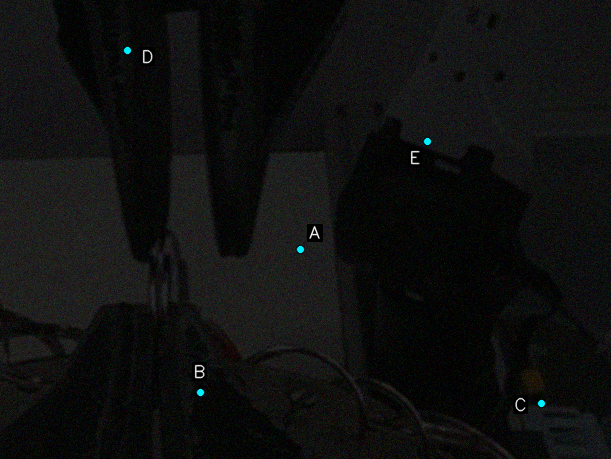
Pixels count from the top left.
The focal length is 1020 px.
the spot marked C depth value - 0.573 m.
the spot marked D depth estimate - 0.154 m.
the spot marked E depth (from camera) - 0.494 m.
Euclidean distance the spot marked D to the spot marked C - 0.462 m.
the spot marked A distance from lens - 0.676 m.
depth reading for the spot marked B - 0.106 m.
